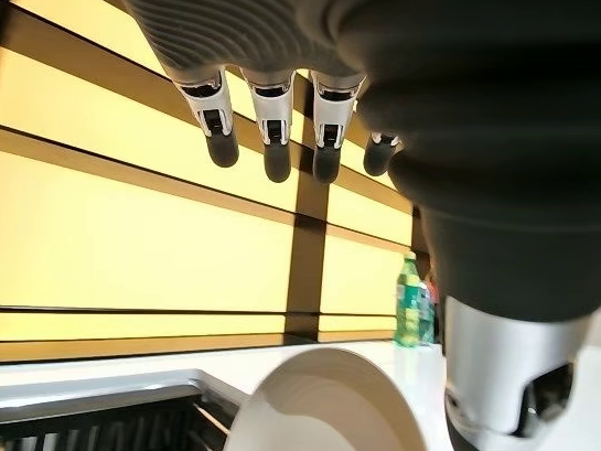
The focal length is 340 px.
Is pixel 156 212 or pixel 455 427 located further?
pixel 156 212

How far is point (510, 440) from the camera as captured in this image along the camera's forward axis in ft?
0.293

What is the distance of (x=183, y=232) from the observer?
0.654 meters

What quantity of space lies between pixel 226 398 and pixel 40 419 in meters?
0.170

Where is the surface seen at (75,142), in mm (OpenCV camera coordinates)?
(-349, -128, 532)

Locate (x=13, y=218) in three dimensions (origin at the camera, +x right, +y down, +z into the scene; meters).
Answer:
(-0.403, -0.009, 0.476)

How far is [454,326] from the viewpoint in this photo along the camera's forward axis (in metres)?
0.081

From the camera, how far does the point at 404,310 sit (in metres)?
0.833

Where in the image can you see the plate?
[329,421]

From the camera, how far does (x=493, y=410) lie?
0.283ft

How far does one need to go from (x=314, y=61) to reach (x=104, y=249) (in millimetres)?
576

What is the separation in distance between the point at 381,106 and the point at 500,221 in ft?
0.093

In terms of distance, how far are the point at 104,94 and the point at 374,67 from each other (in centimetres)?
62.9

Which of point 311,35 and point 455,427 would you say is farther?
point 455,427

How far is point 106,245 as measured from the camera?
1.839ft

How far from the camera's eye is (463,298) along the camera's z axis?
0.075 meters

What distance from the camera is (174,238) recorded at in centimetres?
64.1

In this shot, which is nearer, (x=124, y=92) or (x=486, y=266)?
(x=486, y=266)
